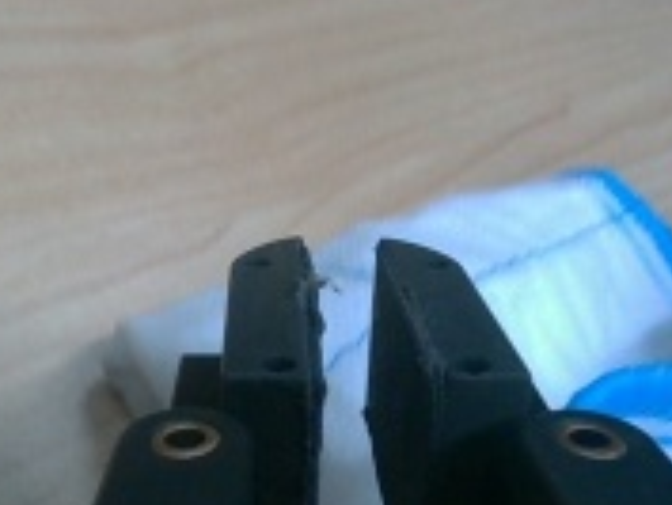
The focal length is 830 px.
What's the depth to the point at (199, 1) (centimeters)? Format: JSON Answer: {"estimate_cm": 24}
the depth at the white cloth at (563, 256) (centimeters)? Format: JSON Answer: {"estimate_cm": 18}
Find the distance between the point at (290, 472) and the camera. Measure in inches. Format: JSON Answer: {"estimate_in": 3}
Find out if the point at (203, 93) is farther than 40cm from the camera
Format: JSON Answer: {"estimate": false}
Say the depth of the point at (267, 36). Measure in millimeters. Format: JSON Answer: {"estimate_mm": 242}
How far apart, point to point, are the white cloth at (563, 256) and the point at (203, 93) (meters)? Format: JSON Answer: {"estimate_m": 0.10}
